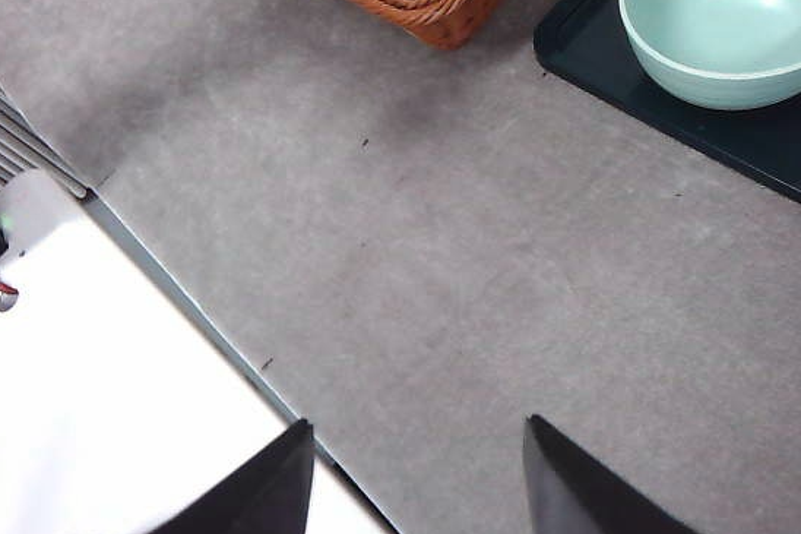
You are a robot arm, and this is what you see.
If the gripper moves 50 cm forward, will its fingertips undershoot the teal bowl @ x=740, y=19?

No.

is the teal bowl @ x=740, y=19 on the left or right of the robot's hand in this shot?

Right.

